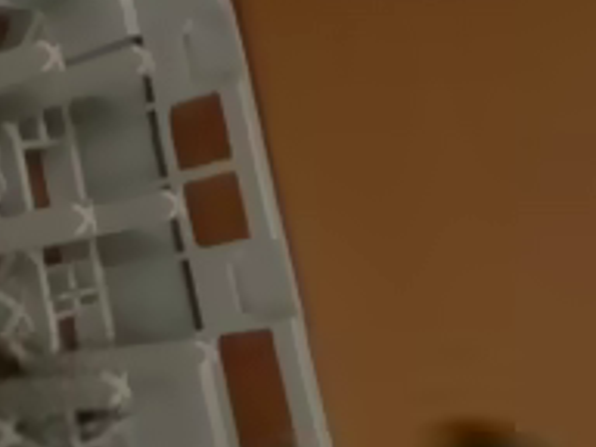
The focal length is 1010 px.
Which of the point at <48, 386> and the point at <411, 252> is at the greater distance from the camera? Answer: The point at <411, 252> sits farther back.
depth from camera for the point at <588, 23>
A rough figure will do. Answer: Its depth is about 51 cm.
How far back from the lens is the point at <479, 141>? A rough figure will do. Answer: Depth: 54 cm.
